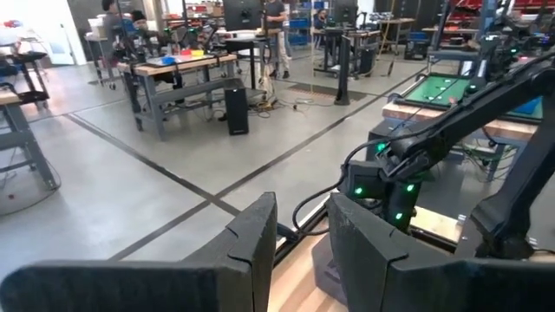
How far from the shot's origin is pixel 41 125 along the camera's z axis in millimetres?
3959

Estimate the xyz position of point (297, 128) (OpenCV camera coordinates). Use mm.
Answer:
(239, -380, 3610)

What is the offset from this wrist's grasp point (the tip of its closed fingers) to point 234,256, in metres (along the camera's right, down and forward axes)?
(-0.020, 0.002, -0.050)

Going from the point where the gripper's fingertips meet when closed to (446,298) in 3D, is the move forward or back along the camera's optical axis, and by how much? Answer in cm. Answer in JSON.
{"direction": "back", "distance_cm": 6.6}

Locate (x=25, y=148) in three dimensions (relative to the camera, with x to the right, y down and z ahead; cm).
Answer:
(-216.1, -8.2, 236.6)

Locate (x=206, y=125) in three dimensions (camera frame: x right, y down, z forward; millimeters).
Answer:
(-977, -446, 3792)

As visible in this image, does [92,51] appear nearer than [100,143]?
No

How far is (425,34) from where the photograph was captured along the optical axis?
5683mm

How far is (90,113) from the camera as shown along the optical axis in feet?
14.37

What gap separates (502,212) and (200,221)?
1.89 metres

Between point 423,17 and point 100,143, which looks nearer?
point 100,143

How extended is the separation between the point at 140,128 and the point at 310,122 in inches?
89.24

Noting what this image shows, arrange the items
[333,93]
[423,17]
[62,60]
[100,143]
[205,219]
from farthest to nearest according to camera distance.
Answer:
[62,60] > [423,17] > [333,93] > [100,143] > [205,219]

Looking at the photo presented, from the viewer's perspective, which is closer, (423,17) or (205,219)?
(205,219)

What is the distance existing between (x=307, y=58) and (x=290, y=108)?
2.63m

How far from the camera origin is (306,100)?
15.251 feet

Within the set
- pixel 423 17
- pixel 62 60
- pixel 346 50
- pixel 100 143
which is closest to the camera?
pixel 100 143

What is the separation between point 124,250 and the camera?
72.36 inches

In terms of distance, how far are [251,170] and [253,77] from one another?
8.425 ft

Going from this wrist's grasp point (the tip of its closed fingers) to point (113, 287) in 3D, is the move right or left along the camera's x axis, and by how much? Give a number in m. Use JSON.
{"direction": "left", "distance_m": 0.031}

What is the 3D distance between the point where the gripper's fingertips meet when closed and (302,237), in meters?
0.61

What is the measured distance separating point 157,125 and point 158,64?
27.23 inches

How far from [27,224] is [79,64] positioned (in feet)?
17.47

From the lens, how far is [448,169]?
8.205 ft

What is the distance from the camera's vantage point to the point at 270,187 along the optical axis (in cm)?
243.4

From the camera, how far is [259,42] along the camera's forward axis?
404.7cm

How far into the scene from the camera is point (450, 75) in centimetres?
219.6
